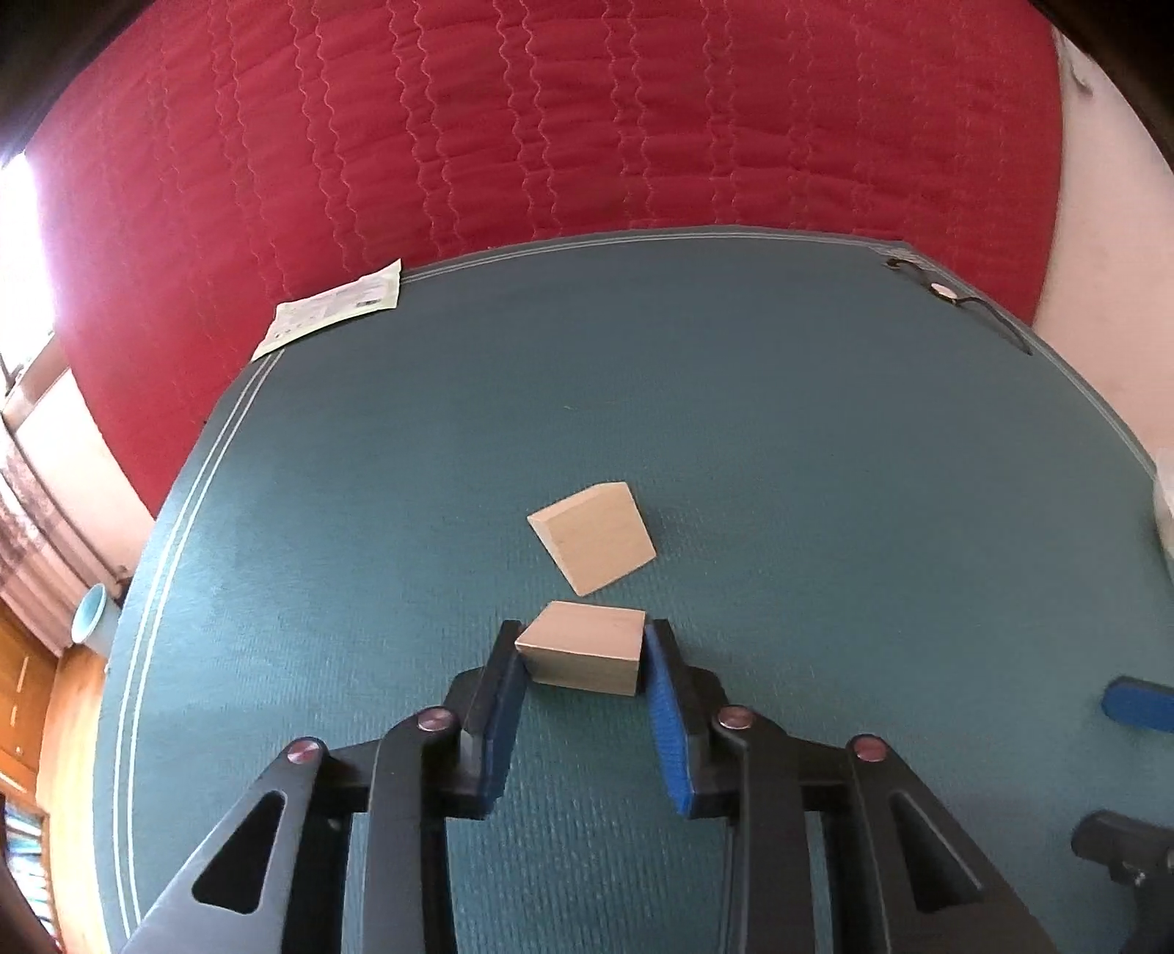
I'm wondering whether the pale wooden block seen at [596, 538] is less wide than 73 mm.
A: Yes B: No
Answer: A
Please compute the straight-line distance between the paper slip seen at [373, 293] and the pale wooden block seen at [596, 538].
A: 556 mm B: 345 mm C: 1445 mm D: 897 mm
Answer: B
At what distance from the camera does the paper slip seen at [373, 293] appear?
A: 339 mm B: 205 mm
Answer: A
